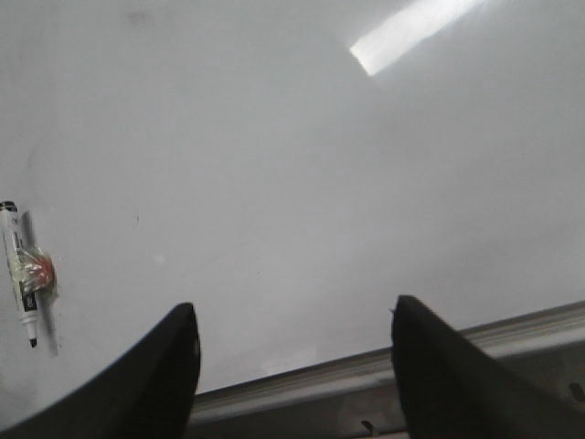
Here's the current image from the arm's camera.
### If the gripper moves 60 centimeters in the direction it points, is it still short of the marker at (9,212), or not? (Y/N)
N.

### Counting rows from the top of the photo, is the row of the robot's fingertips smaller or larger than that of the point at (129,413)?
Smaller.

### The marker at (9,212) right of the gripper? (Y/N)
N.

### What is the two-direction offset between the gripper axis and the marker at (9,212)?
28.2 centimeters to the left, 9.0 centimeters down.

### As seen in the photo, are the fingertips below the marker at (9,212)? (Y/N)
Y.

